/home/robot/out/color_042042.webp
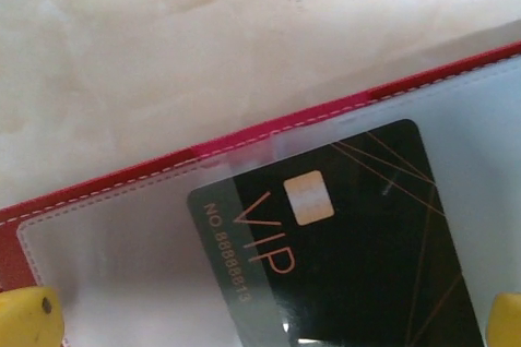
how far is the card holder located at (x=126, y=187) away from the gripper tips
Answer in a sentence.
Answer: The straight-line distance between the gripper tips and the card holder located at (x=126, y=187) is 0.047 m.
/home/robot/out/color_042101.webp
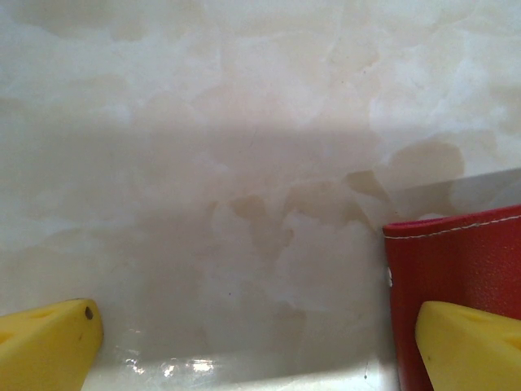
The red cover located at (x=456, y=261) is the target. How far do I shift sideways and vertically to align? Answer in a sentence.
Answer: Aiming the tool tip at the red cover located at (x=456, y=261) without moving forward requires 0.059 m right and 0.014 m up.
